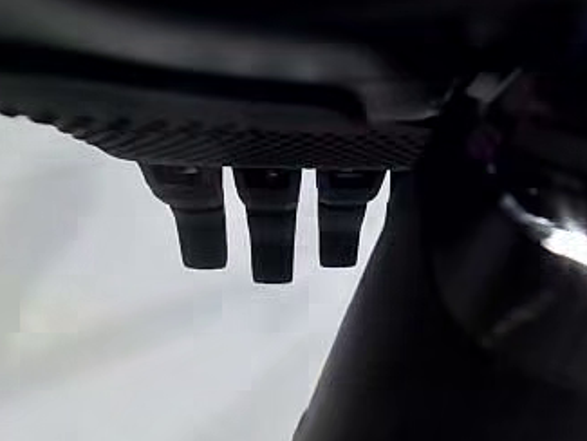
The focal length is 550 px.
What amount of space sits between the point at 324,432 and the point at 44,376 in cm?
29.6

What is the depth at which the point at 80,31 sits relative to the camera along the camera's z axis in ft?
0.191

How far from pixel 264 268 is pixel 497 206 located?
0.675 feet

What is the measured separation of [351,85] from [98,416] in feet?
1.163

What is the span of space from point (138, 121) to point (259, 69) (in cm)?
1.9

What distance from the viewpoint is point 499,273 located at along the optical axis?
0.063 m

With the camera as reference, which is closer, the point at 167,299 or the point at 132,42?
the point at 132,42

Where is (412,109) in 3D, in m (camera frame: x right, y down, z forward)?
(0.015, -0.014, 0.068)

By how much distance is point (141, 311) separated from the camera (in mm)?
351

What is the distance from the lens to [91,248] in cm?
32.0

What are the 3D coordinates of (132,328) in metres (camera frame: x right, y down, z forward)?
(-0.101, 0.069, 0.351)

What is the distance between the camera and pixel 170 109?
0.070m

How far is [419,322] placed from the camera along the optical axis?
0.229 ft

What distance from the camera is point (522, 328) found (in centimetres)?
6.4

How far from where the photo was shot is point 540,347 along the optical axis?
64 millimetres

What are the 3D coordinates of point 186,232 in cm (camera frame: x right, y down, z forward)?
(-3.2, 0.4, 16.8)

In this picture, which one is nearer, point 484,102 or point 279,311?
point 484,102

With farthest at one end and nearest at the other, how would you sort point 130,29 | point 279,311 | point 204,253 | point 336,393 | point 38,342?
point 279,311 > point 38,342 > point 204,253 > point 336,393 > point 130,29

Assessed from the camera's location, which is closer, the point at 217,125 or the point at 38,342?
the point at 217,125

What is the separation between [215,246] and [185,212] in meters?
0.039

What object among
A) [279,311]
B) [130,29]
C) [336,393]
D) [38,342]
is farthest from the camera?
[279,311]

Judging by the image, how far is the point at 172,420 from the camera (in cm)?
40.4
